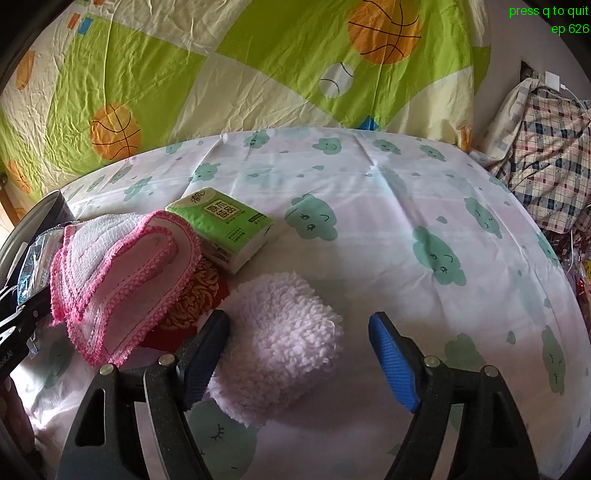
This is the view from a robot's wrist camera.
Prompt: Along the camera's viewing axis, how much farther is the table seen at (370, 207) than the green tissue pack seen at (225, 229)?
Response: It's 6.7 centimeters deeper.

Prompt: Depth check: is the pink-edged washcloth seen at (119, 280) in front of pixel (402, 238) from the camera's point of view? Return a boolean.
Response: true

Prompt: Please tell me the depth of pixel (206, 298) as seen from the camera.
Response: Close to 12.1 centimeters.

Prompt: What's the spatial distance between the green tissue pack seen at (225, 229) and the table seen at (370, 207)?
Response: roughly 13.7 centimeters

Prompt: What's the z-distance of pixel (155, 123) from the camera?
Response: About 32.6 centimeters.

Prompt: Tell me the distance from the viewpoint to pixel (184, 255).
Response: Roughly 10.9 centimeters.

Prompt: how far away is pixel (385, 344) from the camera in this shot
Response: Roughly 8.8 centimeters from the viewpoint.

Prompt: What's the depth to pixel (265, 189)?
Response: Somewhere near 23.3 centimeters.

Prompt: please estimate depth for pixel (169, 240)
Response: The camera is 10.5 centimeters from pixel (169, 240).

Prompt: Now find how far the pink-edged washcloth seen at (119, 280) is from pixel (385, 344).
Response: Looks like 12.7 centimeters.

